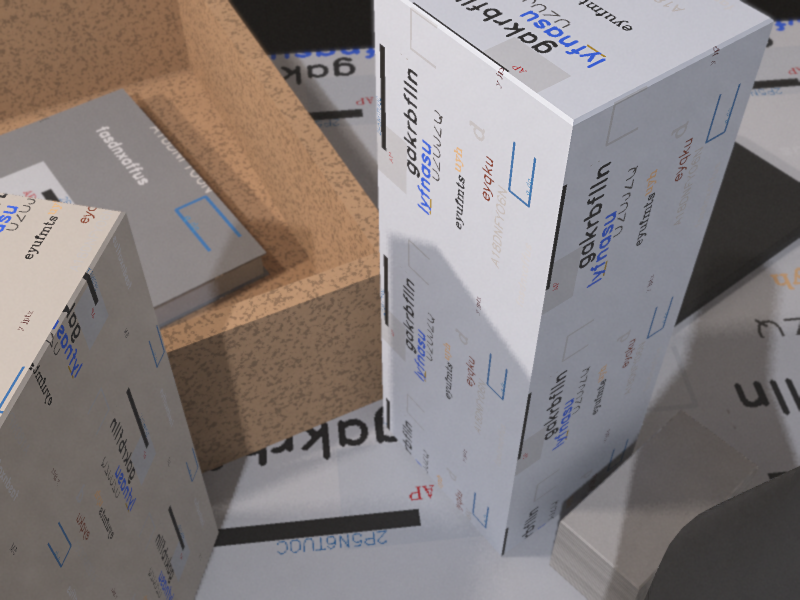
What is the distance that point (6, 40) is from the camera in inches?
19.15

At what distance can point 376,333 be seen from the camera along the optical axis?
367 millimetres

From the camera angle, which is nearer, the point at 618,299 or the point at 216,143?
the point at 618,299

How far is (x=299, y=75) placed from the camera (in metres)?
0.55

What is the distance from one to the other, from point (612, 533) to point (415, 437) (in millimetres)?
83

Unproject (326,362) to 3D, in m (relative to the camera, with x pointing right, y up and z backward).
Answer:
(-0.027, -0.023, -0.365)

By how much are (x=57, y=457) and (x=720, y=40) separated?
0.589 ft

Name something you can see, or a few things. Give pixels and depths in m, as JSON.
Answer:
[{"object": "block", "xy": [646, 509], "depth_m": 0.329}]

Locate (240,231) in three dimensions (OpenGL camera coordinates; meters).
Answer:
(-0.072, 0.031, -0.439)

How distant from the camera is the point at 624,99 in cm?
21.2

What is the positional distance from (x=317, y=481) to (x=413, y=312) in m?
0.09

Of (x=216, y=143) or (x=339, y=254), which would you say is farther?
(x=216, y=143)

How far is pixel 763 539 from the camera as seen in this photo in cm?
16.9

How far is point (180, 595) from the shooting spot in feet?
1.07

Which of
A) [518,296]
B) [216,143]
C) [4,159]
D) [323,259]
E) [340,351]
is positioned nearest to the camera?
[518,296]

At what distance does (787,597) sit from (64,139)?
413mm

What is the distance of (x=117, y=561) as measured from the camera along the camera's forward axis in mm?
268

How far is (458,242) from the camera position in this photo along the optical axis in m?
0.27
